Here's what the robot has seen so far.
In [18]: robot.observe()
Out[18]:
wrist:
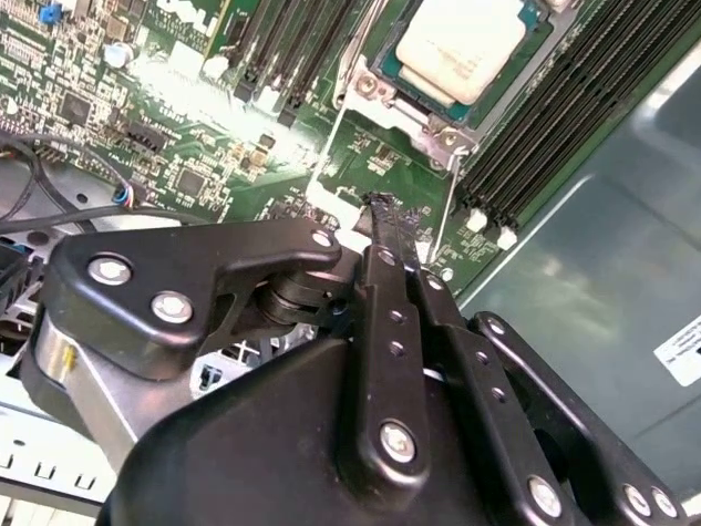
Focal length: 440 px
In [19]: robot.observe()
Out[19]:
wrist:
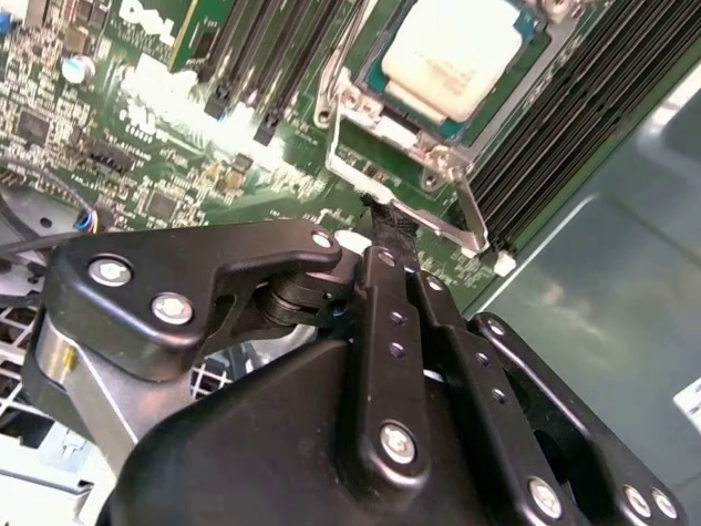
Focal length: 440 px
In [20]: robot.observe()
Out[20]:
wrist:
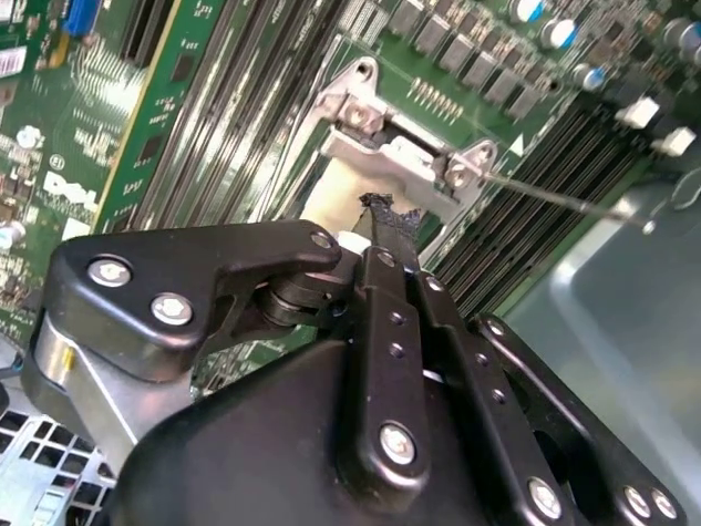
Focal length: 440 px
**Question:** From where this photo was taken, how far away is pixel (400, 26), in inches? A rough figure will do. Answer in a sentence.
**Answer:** Pixel (400, 26) sits 6 in from the camera.

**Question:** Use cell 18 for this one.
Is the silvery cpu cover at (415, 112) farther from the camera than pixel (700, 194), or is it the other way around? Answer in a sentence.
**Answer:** Measured from the camera, the farther of the silvery cpu cover at (415, 112) and pixel (700, 194) is the silvery cpu cover at (415, 112).

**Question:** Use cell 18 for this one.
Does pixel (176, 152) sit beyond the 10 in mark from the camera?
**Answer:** Nope

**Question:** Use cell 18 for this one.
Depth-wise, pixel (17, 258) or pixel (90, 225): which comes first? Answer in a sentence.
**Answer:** Between pixel (17, 258) and pixel (90, 225), the one closer to the camera is pixel (17, 258).

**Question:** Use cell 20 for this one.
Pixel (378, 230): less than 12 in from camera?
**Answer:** Yep

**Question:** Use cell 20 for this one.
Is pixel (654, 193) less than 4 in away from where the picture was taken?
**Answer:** Nope

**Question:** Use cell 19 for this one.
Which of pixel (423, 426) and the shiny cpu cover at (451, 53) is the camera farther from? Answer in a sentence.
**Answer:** Ranking pixel (423, 426) and the shiny cpu cover at (451, 53) by depth, the farther comes out as the shiny cpu cover at (451, 53).

